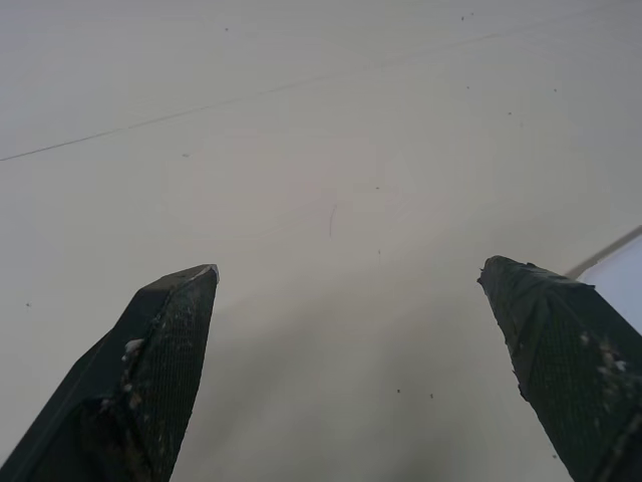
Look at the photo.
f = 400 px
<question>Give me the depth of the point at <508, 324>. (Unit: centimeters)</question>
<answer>9.0 centimeters</answer>
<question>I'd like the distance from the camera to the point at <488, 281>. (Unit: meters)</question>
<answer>0.101 meters</answer>
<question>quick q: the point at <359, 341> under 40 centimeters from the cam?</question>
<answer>Yes</answer>
